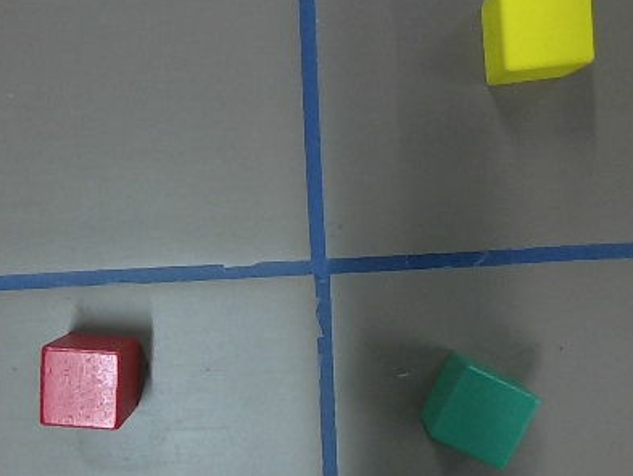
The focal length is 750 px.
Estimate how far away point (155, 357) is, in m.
0.504
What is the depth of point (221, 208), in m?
0.482
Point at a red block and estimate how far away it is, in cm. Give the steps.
Location: (89, 370)
Edge pixels: (40, 378), (141, 383)
Span in the image = √((141 - 40)² + (383 - 378)²) = 101 px
True span ≈ 6.6 cm
Depth = focal length · true span / span in the image = 750 · 6.6 / 101 = 49.0 cm
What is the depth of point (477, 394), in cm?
44.8
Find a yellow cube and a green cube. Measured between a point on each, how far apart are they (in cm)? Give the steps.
Yellow cube: pixel (537, 16), depth ≈ 41.6 cm
Green cube: pixel (479, 412), depth ≈ 45.0 cm
Difference across the image ≈ 22.4 cm
Depth difference = 45.0 - 41.6 = 3.4 cm
Straight-line distance = √(difference across the image² + depth difference²) = √(22.4² + 3.4²) = 22.7 cm
